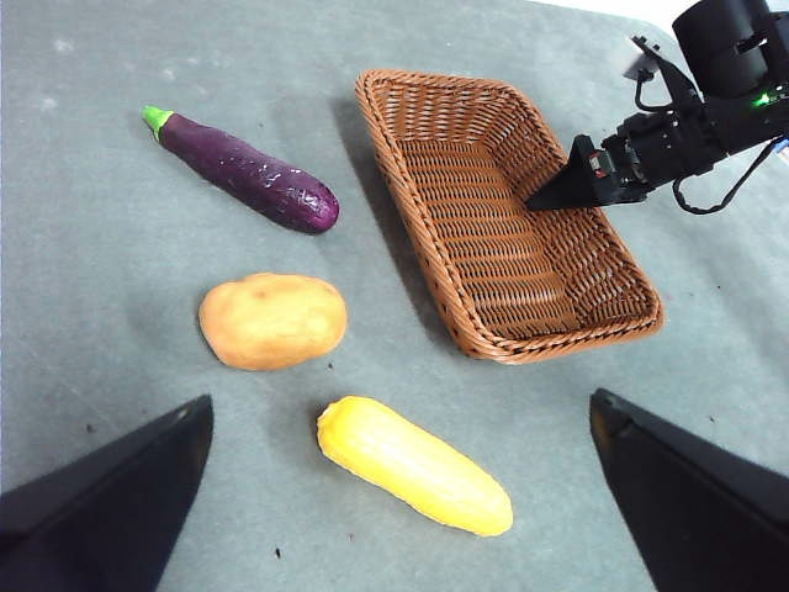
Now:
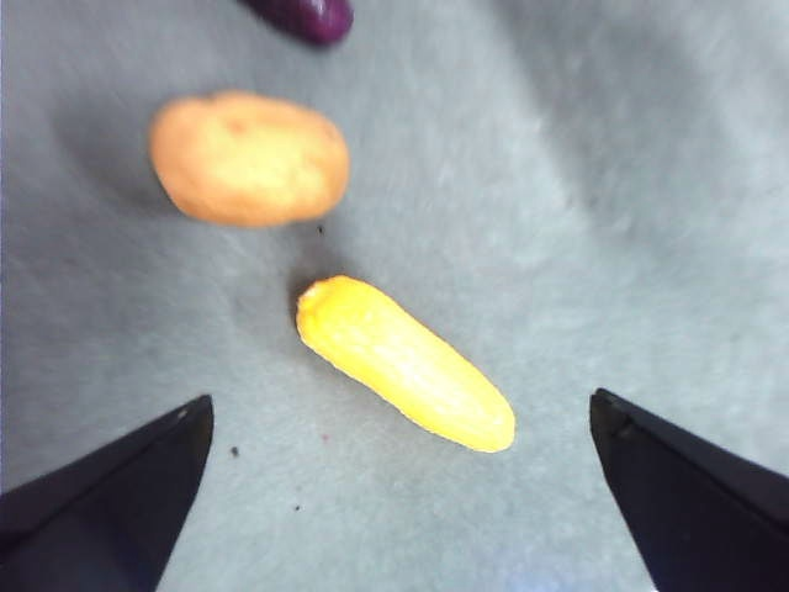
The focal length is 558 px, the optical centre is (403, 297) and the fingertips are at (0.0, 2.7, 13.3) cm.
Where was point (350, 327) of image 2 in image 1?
[360, 433]
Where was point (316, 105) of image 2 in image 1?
[318, 274]
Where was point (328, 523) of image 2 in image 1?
out of view
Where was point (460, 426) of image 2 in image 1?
[463, 510]
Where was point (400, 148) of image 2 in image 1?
[386, 296]
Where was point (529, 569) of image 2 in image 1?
out of view
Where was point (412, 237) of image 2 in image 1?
[405, 363]
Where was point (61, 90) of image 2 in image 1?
[132, 290]
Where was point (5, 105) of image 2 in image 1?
[94, 306]
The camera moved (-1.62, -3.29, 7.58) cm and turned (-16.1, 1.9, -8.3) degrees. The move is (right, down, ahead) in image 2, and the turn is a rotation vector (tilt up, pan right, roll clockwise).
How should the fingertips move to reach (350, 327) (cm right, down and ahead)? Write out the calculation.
Match in image 1: (360, 433)
Lens distortion: small
Without the rotation = (360, 433) rotated by (16.1, -1.9, 8.3) degrees = (335, 266)
Parallax in y = 266 - 327 = -61 px
Pixels from centre = 266 - 297 = -31 px
Depth = (focal length · move down - pixels from centre · move ahead) / parallax = (558 · (-3.29) - (-31) · 7.58) / (-61) = (-1835.82 - (-234.98)) / (-61) = -1600.84 / (-61) = 26.2 cm
Right of the camera = (x - centre x) · depth / focal length = (350 - 403) · 26.2 / 558 = -2.5 cm
Down from the camera = (y - centre y) · depth / focal length = (327 - 297) · 26.2 / 558 = 1.4 cm
From the fingertips = (right, down, depth) - fingertips = (-2.5, 1.4, 26.2) - (0.0, 2.7, 13.3) = (-2.5, -1.3, 12.9) cm
Between the fingers? no
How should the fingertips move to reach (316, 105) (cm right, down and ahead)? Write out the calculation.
Match in image 1: (318, 274)
Lens distortion: small
Without the rotation = (318, 274) rotated by (16.1, -1.9, 8.3) degrees = (310, 96)
Parallax in y = 96 - 105 = -9 px, too small to triangulate
Estimated depth ≈ 33.1 cm
Right of the camera = (x - centre x) · depth / focal length = (316 - 403) · 33.1 / 558 = -5.2 cm
Down from the camera = (y - centre y) · depth / focal length = (105 - 297) · 33.1 / 558 = -11.4 cm
From the fingertips = (right, down, depth) - fingertips = (-5.2, -11.4, 33.1) - (0.0, 2.7, 13.3) = (-5.2, -14.1, 19.8) cm
Between the fingers? no
